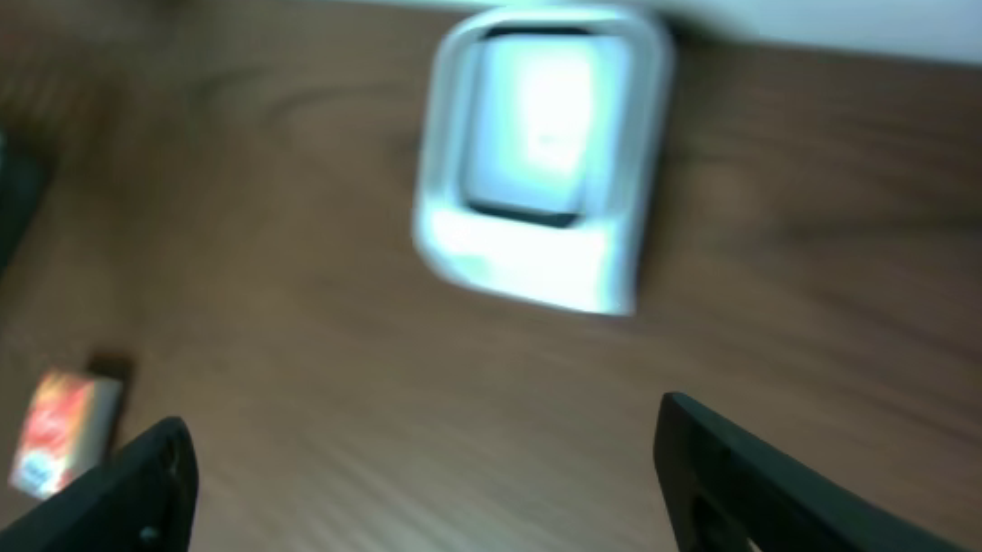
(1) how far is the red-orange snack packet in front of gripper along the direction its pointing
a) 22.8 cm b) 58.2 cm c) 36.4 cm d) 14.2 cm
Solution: a
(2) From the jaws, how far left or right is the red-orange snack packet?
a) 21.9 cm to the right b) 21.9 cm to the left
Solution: b
